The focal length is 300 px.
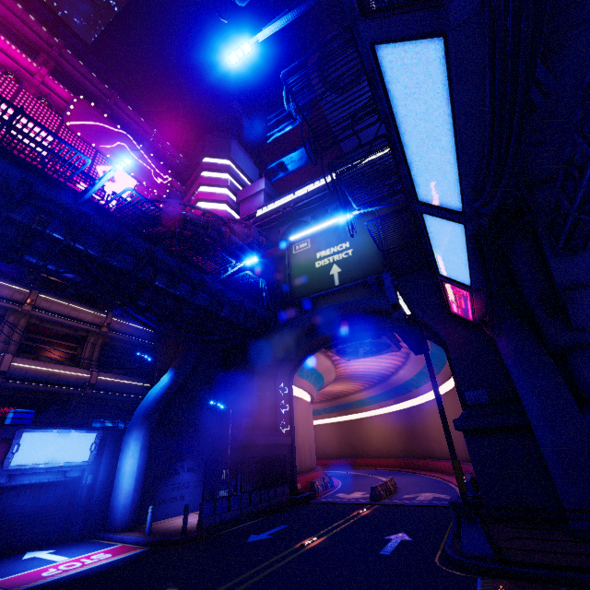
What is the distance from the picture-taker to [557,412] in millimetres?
10875

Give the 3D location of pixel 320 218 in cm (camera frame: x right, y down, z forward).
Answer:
(248, -754, 2891)

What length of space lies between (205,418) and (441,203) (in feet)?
64.7

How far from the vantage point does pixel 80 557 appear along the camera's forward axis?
1136 centimetres

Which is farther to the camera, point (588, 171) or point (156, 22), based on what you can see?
point (156, 22)

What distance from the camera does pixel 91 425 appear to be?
55.2 feet

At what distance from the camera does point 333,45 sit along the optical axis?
25.6 metres

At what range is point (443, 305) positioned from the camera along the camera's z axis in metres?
17.1

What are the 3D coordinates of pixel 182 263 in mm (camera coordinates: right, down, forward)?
(-6063, -1722, 15969)

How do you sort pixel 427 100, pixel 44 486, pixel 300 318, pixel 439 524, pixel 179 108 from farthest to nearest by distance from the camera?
pixel 179 108
pixel 300 318
pixel 44 486
pixel 439 524
pixel 427 100

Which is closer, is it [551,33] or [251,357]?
[551,33]

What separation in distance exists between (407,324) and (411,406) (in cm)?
3881

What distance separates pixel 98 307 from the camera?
23.9m

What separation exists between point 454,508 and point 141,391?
23.0 meters

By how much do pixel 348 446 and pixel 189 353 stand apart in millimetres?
44154

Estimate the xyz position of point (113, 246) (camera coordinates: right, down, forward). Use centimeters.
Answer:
(-817, -218, 1331)

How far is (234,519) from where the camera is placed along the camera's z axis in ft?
50.0

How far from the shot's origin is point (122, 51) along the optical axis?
53281mm

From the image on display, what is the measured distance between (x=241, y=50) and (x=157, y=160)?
93.7ft

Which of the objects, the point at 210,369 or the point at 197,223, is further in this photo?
the point at 210,369

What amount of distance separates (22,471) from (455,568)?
17579mm

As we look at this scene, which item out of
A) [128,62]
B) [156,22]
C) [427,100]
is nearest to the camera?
[427,100]

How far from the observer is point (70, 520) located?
1466cm
